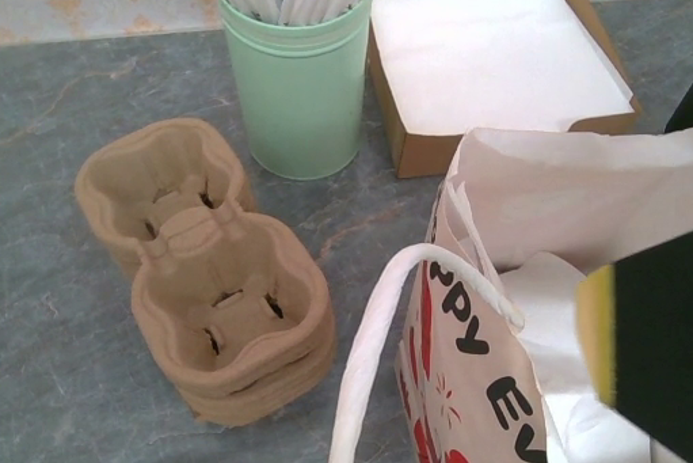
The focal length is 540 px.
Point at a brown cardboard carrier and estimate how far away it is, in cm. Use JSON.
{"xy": [232, 310], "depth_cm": 34.7}
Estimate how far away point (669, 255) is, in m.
0.110
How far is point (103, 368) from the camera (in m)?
0.403
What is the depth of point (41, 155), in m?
0.483
